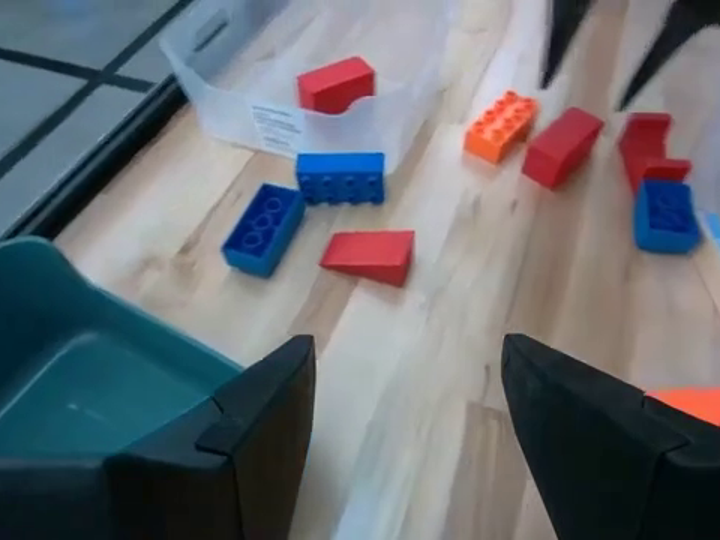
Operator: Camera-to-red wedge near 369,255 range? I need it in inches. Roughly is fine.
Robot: 13
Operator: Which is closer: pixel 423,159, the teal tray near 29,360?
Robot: teal tray near 29,360
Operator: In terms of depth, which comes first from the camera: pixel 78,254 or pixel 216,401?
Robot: pixel 216,401
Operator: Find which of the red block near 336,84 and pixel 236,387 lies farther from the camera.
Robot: red block near 336,84
